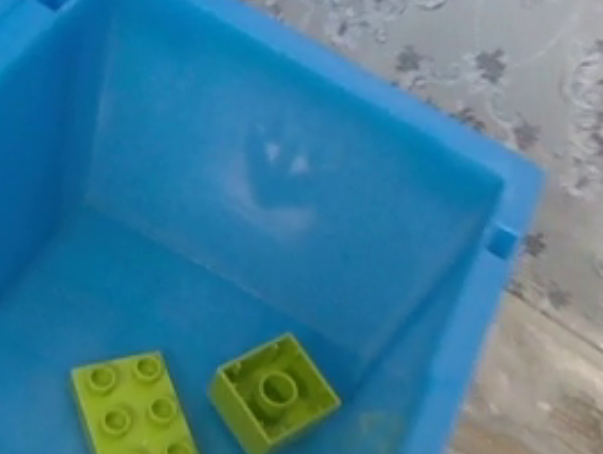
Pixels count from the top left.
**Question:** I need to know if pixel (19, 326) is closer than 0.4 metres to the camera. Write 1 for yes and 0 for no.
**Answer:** 1

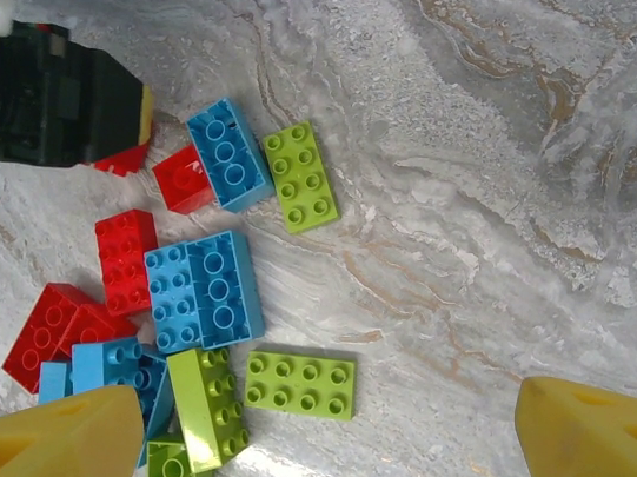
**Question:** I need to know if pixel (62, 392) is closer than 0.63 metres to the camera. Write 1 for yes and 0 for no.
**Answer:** 1

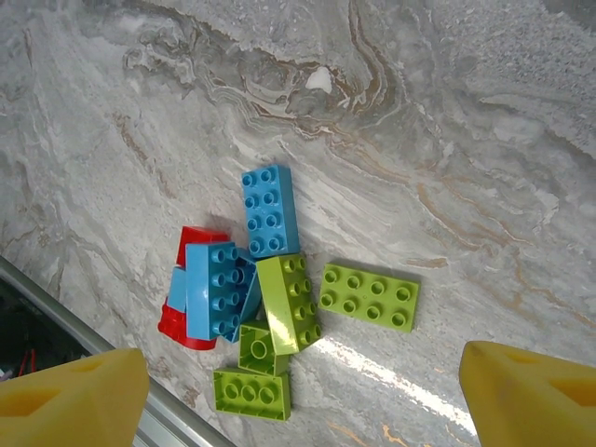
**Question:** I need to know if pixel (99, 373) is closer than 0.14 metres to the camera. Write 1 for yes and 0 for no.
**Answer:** 1

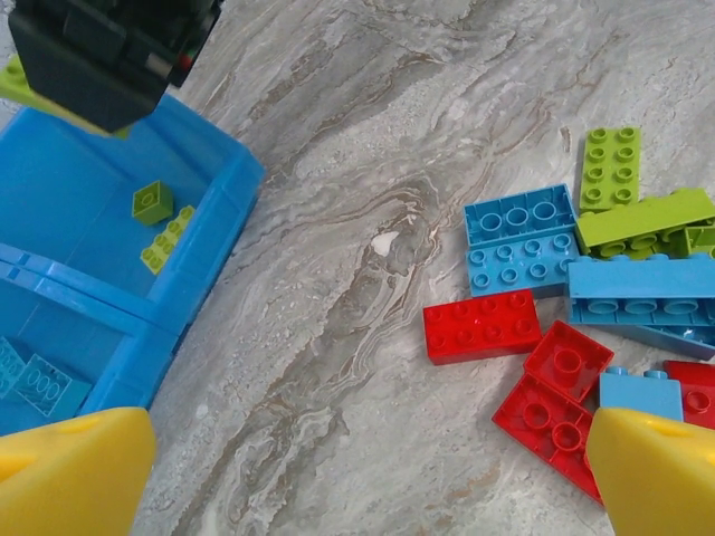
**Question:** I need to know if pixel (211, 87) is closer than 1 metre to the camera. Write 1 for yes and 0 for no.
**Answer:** 1

